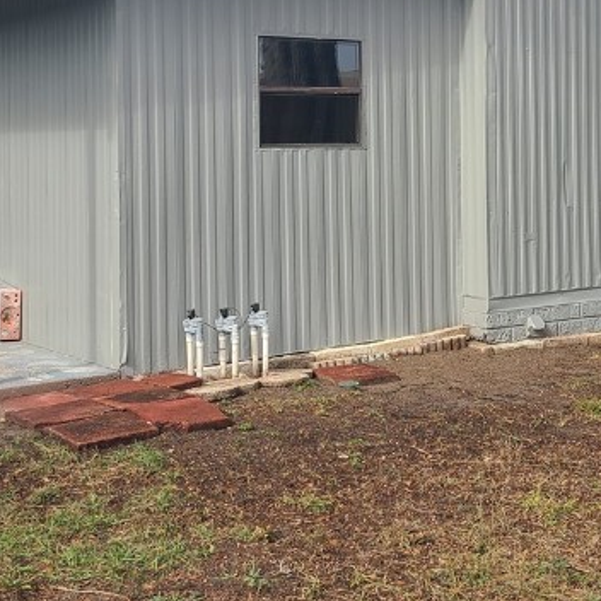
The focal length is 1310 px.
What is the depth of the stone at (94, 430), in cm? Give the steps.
Edge pixels: (44, 432), (157, 430)
True size ≈ 50.5 cm
Apparent size = √((157 − 44)² + (432 − 430)²) = 113 px
Distance from the camera = focal length × true size ÷ apparent size = 1310 × 50.5 ÷ 113 = 585.4 cm
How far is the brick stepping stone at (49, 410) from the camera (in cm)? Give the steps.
Edge pixels: (6, 418), (101, 401)
True size ≈ 45.9 cm
Apparent size = √((101 − 6)² + (418 − 401)²) = 97 px
Distance from the camera = focal length × true size ÷ apparent size = 1310 × 45.9 ÷ 97 = 619.9 cm
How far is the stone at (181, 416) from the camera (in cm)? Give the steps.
Edge pixels: (117, 402), (231, 423)
True size ≈ 54.8 cm
Apparent size = √((231 − 117)² + (423 − 402)²) = 116 px
Distance from the camera = focal length × true size ÷ apparent size = 1310 × 54.8 ÷ 116 = 618.9 cm
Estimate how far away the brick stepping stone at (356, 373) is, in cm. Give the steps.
Edge pixels: (313, 375), (399, 376)
True size ≈ 47.5 cm
Apparent size = √((399 − 313)² + (376 − 375)²) = 86 px
Distance from the camera = focal length × true size ÷ apparent size = 1310 × 47.5 ÷ 86 = 723.5 cm
